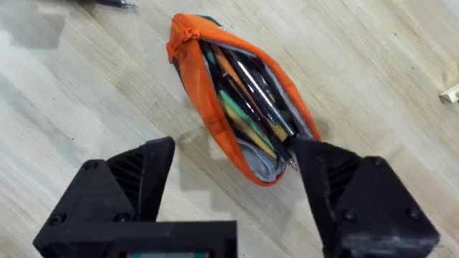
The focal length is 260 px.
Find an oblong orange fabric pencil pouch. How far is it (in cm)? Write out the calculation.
Location: (241, 89)
Opposite edges: (177, 14), (293, 161)
Apparent size = √((293 − 177)² + (161 − 14)²) = 187 px
Physical size ≈ 22.3 cm
Distance from the camera = focal length × physical size / apparent size = 260 × 22.3 / 187 = 31.0 cm
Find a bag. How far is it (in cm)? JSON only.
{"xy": [196, 31], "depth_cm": 26.3}
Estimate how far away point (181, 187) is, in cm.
36.0
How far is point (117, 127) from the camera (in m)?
0.355
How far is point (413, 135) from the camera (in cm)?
37.5
